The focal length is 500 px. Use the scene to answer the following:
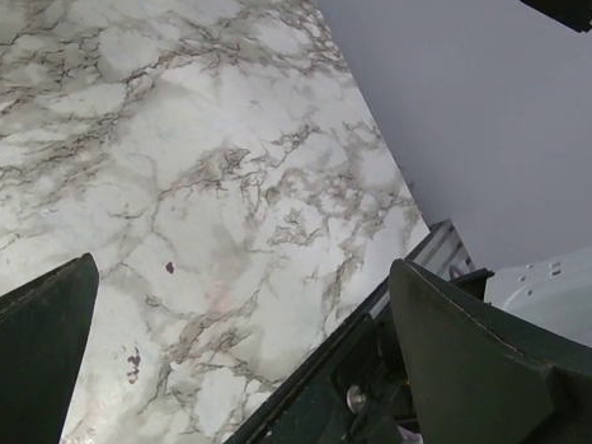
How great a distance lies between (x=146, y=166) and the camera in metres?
0.41

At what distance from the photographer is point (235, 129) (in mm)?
514

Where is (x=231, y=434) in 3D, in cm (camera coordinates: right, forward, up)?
(-5.1, 39.6, -16.8)

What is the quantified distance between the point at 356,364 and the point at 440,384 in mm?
430

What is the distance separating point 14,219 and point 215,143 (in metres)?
0.21

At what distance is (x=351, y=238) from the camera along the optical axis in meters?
0.61

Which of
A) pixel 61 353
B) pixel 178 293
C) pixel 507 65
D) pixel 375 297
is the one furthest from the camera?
pixel 507 65

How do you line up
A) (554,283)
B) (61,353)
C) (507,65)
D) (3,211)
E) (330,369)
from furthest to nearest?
(507,65), (330,369), (554,283), (3,211), (61,353)

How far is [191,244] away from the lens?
424 millimetres

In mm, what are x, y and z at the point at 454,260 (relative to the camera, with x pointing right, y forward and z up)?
(246, 794, -59)

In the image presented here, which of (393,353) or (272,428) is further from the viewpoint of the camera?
(393,353)

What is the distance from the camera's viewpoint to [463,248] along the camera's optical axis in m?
0.83

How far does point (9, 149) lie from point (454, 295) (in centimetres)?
32.7

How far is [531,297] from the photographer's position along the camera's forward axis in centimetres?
44.0

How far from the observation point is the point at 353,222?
622 millimetres

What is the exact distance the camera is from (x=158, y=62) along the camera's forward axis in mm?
462

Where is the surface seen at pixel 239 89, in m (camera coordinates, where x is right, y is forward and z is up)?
(-0.062, 0.539, 0.145)

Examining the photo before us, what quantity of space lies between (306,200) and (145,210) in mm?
214

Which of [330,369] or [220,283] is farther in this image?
[330,369]

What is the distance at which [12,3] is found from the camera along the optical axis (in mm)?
366

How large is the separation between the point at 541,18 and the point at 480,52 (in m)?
0.08

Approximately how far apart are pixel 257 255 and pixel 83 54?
0.23m

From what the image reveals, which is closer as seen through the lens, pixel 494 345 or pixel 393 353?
pixel 494 345
